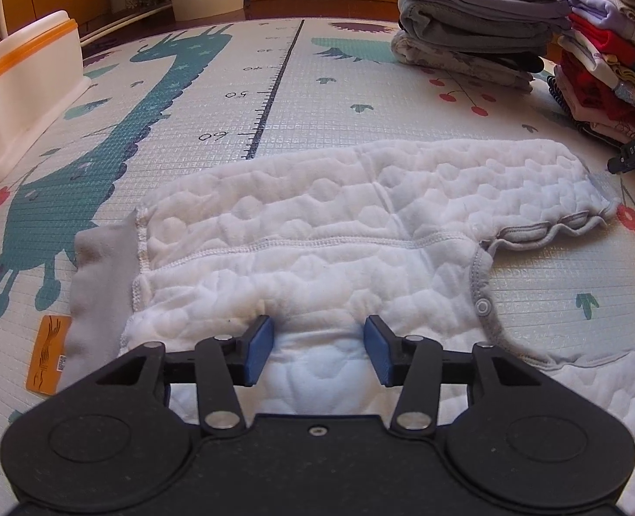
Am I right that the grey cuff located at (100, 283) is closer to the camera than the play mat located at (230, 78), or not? yes
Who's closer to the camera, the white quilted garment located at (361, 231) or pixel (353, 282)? pixel (353, 282)
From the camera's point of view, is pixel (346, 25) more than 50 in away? no
